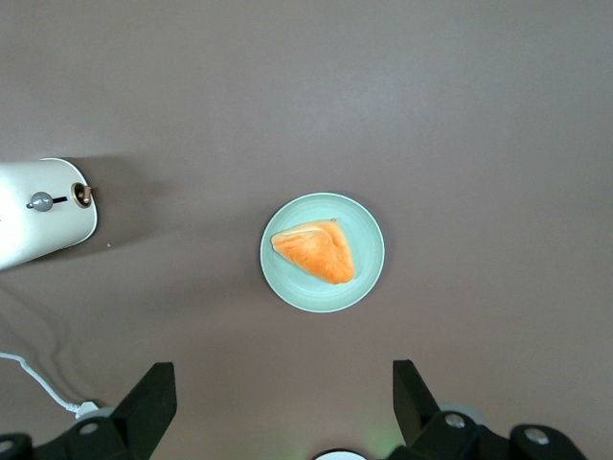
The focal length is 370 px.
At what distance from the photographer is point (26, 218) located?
0.441 m

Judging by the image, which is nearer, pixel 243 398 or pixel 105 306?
pixel 105 306

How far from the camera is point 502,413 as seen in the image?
0.685m

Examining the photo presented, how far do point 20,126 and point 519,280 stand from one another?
2.784 ft

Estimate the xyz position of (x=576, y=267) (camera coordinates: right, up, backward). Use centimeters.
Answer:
(45.9, -6.4, -63.2)

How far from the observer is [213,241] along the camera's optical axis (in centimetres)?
60.7

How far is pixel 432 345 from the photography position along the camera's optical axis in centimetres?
65.3

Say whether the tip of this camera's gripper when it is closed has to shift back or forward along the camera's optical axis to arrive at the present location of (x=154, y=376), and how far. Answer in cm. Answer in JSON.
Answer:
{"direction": "back", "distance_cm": 3.2}

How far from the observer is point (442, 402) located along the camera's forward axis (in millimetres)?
677

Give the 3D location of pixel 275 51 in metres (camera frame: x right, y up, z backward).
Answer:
(-0.053, 0.269, -0.551)

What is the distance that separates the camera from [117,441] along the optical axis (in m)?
0.089

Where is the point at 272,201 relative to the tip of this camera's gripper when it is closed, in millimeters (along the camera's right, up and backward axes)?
(-52, 100, -441)

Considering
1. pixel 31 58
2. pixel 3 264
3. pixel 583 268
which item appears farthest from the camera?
pixel 583 268

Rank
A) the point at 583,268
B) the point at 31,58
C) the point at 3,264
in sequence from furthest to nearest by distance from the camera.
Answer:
the point at 583,268 → the point at 31,58 → the point at 3,264

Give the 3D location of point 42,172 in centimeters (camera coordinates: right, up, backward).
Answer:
(-36.4, 8.0, -49.6)

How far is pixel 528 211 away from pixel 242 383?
22.64 inches

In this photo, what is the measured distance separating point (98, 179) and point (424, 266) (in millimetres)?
551

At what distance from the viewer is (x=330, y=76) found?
559 millimetres

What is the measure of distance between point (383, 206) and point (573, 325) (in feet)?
1.351

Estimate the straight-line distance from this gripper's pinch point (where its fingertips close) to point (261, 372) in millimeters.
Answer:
545

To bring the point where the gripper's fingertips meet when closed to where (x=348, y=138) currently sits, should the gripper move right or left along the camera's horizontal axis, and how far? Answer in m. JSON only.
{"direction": "right", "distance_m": 0.068}

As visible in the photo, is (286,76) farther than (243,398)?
No

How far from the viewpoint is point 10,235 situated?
0.433 metres

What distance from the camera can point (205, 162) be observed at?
1.906 ft

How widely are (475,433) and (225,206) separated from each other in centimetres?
54.4

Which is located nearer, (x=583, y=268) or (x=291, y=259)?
(x=291, y=259)

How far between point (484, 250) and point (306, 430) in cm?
45.7
